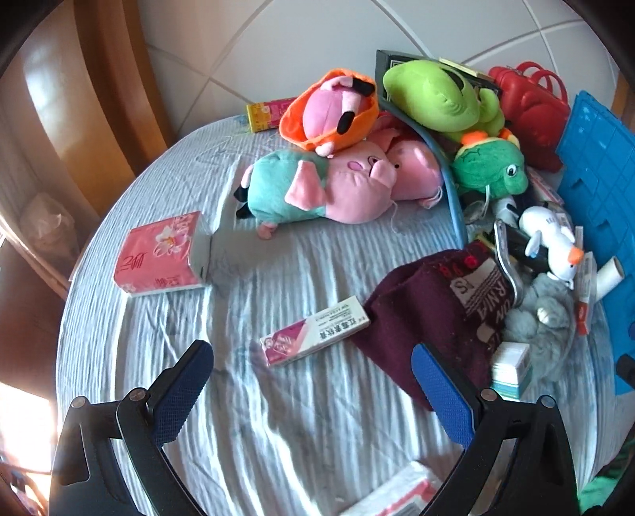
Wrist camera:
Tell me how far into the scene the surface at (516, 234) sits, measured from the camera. Around 237 millimeters
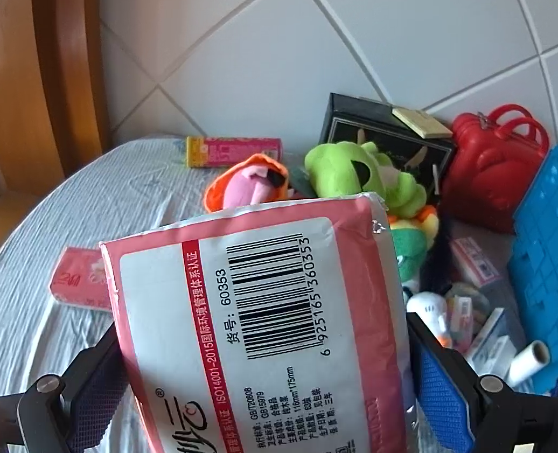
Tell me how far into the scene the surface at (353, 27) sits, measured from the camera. Around 599 millimeters
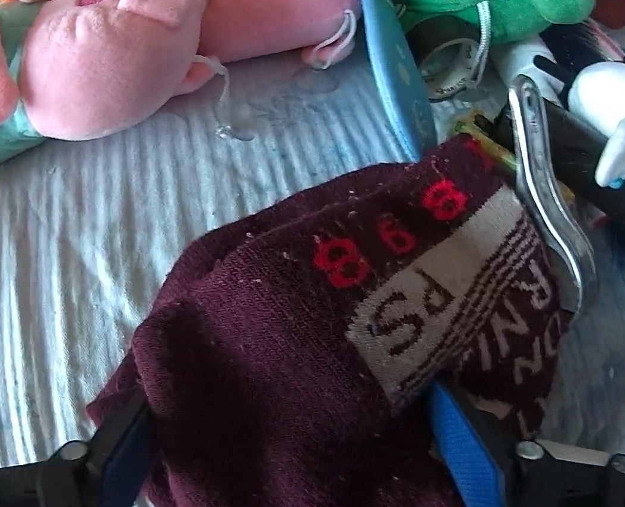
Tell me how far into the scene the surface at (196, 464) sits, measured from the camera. Around 82 millimeters
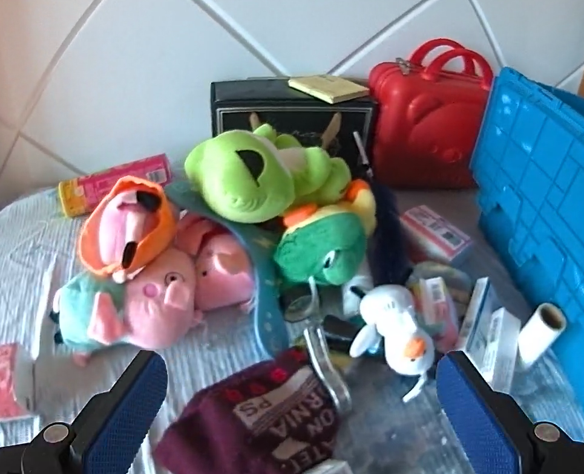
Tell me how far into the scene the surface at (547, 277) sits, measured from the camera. Around 415 millimeters
